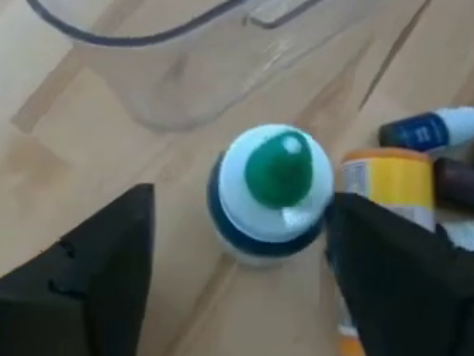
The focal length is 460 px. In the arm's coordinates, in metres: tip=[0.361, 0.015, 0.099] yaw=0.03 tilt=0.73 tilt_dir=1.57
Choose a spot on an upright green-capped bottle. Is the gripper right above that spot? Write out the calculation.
Upright green-capped bottle: at (270, 186)
Going straight down, the gripper lands at: (244, 208)
Gap right in the picture ≈ 0.006 m
Gap up in the picture ≈ 0.004 m
Picture right, in the arm's axes = (cos(yaw), sin(yaw)) = (cos(0.03), sin(0.03)) = (1.000, 0.030)
Picture up, in the arm's axes = (-sin(yaw), cos(yaw)) = (-0.030, 1.000)
Move = gap right * picture right + gap up * picture up = 0.006 * (1.000, 0.030) + 0.004 * (-0.030, 1.000) = (0.006, 0.004) m
Goal = tip + move = (0.361, 0.015) + (0.006, 0.004) = (0.367, 0.019) m
Length of the move = sqrt(0.006^2 + 0.004^2) = 0.007 m
Lined up (within 0.02 m)? 0.007 < 0.02, so yes
